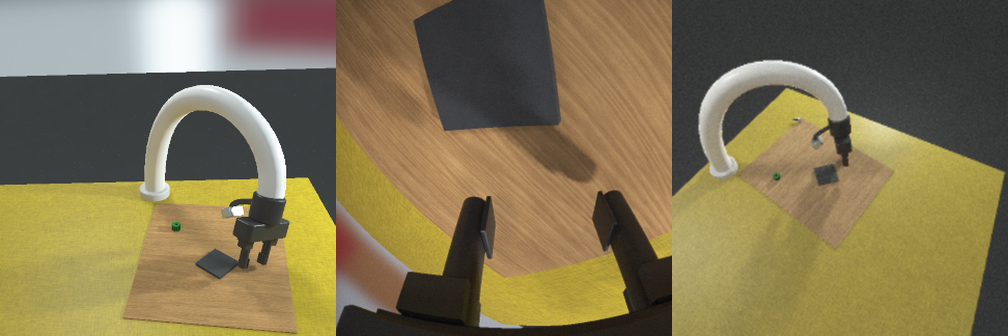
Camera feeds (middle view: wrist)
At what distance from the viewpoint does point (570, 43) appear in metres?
0.079

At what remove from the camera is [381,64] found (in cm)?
13.1

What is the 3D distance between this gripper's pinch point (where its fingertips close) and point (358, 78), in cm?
19.3

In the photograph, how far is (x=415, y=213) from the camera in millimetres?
244

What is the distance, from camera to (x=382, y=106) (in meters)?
0.155

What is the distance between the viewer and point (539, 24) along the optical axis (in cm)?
7.4

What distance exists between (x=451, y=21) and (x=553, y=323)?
465mm

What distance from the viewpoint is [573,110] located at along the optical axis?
9.7cm

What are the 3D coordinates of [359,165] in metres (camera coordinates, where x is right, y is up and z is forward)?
(-0.202, 0.003, 0.248)

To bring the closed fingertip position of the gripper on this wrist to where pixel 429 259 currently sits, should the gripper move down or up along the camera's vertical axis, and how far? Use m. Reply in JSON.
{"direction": "down", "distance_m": 0.140}

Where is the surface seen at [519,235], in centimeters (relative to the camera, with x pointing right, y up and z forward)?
(1.2, -5.8, 17.5)

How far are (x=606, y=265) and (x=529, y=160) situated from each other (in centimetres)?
12.5

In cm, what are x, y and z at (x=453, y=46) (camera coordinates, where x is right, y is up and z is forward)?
(-2.8, 6.2, 9.5)

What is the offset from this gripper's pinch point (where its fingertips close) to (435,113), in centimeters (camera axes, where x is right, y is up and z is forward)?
(-6.9, 5.8, 2.6)

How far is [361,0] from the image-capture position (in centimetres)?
10.3

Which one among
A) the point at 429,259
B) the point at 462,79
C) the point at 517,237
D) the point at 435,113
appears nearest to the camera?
the point at 462,79

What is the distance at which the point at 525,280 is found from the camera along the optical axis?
0.234 metres

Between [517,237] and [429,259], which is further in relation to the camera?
[429,259]

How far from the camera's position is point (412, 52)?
0.115 meters

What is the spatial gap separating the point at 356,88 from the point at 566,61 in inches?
7.40

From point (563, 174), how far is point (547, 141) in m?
0.024

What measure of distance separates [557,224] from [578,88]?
9.9cm

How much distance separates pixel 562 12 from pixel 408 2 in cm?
9.6

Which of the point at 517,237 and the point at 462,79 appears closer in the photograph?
the point at 462,79

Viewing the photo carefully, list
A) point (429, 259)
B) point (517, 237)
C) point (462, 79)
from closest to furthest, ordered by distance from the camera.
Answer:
point (462, 79) < point (517, 237) < point (429, 259)
